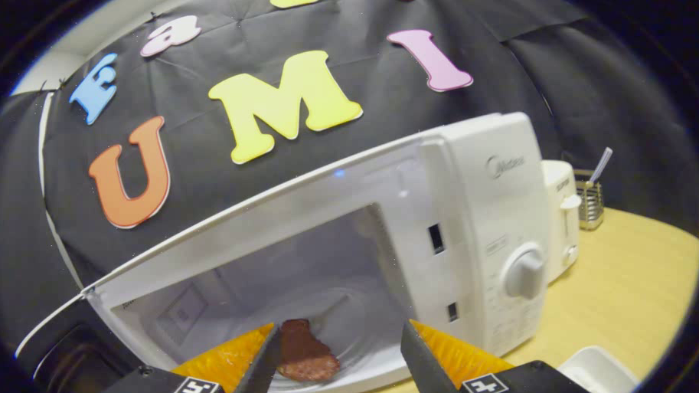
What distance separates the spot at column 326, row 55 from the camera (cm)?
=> Roughly 61.7 centimetres
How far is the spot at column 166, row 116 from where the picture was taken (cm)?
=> Roughly 49.5 centimetres
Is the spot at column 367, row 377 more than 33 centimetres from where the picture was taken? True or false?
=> False
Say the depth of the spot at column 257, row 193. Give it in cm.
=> Roughly 55.9 centimetres
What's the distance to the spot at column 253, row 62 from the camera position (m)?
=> Roughly 0.584 metres
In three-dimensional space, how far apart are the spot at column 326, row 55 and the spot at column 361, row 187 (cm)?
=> Roughly 68.0 centimetres
